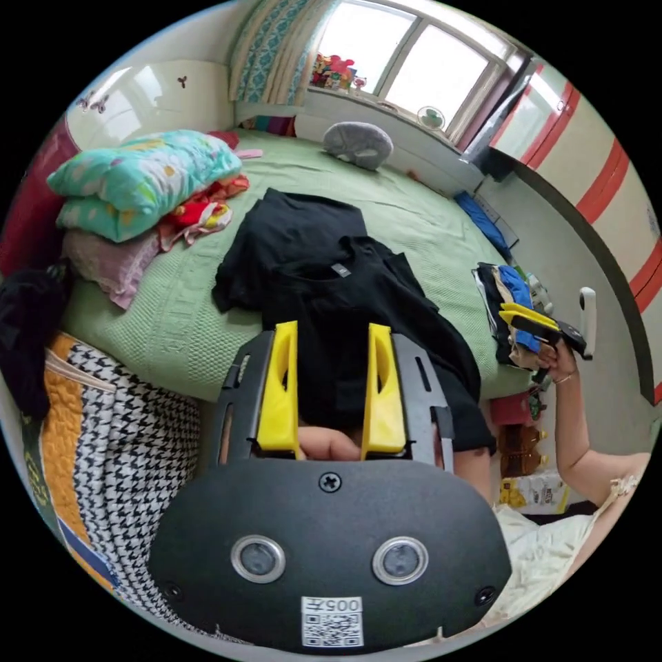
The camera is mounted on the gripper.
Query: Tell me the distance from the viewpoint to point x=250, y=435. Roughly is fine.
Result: 6 cm
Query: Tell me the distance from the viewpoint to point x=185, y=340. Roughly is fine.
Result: 23 cm
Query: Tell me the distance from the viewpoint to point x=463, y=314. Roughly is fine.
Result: 45 cm
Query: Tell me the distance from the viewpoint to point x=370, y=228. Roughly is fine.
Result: 46 cm
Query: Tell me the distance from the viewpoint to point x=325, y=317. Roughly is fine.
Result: 28 cm
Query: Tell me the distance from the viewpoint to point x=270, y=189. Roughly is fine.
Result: 37 cm
